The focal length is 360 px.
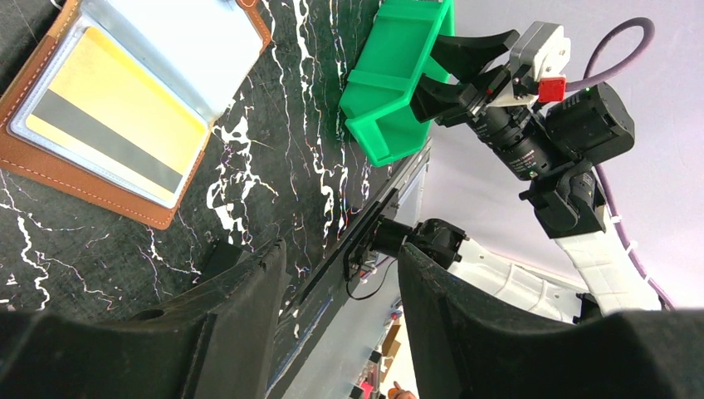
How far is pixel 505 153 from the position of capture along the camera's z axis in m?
0.397

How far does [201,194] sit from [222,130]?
0.049 m

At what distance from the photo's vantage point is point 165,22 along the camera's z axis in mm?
187

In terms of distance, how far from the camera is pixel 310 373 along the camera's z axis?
1.911 feet

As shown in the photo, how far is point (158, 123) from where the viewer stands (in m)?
0.200

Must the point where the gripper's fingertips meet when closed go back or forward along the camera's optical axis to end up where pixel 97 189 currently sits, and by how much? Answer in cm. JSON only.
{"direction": "forward", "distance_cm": 3.4}

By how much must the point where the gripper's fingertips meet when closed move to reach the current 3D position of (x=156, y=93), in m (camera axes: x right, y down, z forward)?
(-0.101, -0.077, 0.045)

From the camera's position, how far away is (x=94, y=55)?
0.163 m

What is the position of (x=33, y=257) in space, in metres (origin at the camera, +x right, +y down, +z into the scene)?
(-0.155, 0.027, 0.175)

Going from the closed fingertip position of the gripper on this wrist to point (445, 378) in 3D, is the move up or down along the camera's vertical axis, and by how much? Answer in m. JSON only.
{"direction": "down", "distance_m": 0.021}

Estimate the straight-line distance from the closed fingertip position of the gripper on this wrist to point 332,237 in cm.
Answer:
34.9

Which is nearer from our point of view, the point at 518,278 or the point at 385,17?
the point at 385,17

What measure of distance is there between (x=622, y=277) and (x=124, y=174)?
0.518 meters

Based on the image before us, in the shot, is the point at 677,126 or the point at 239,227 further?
the point at 677,126

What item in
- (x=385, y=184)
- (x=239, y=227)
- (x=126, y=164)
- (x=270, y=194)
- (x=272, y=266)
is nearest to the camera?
(x=272, y=266)

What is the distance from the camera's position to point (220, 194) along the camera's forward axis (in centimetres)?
27.9

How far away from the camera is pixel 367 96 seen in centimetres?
37.7

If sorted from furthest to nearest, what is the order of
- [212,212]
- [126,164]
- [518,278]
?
[518,278] > [212,212] > [126,164]

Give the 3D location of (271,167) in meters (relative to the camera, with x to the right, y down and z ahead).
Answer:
(-0.068, -0.032, 0.327)

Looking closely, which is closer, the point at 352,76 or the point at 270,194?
the point at 270,194

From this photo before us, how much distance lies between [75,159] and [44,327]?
16.9 centimetres

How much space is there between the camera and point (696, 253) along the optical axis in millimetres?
675

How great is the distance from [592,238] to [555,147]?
0.121m

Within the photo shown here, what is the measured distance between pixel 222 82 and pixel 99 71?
77 mm

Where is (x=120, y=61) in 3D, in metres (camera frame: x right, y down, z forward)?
(-0.110, -0.069, 0.173)

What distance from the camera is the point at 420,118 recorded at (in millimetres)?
430

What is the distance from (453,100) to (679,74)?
44.1 centimetres
